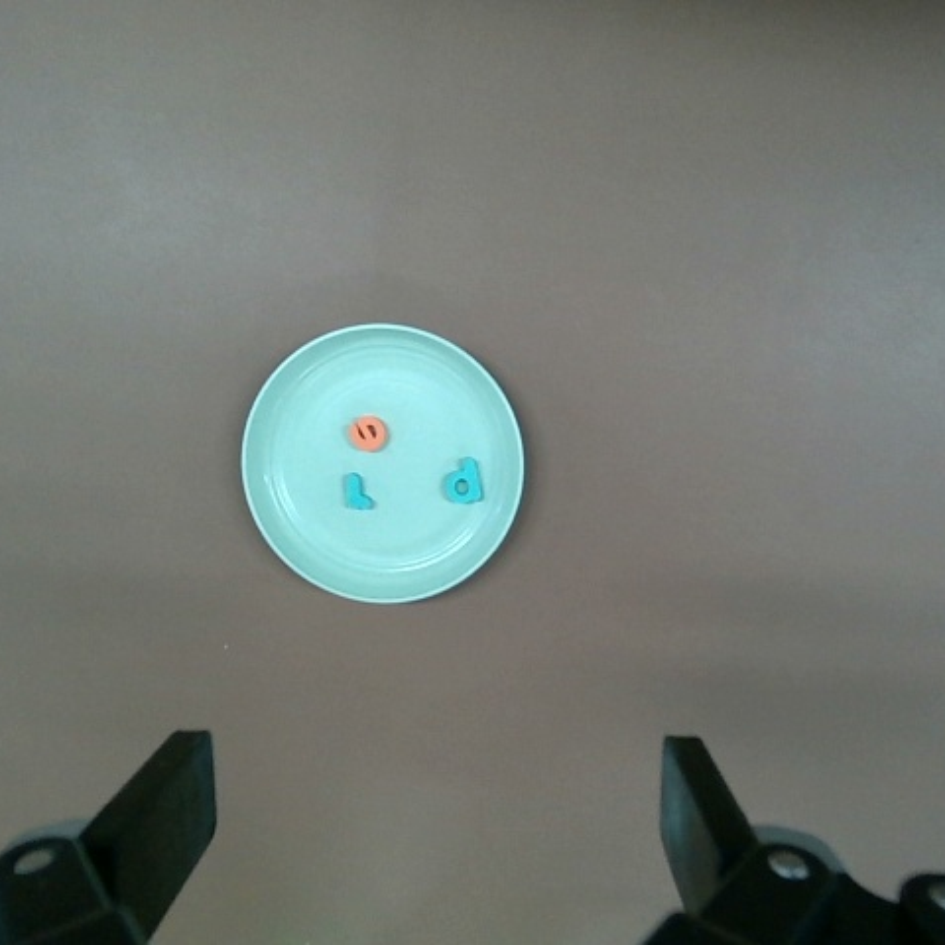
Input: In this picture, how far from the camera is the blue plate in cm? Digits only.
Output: 56.4
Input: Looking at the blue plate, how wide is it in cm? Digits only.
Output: 19.8
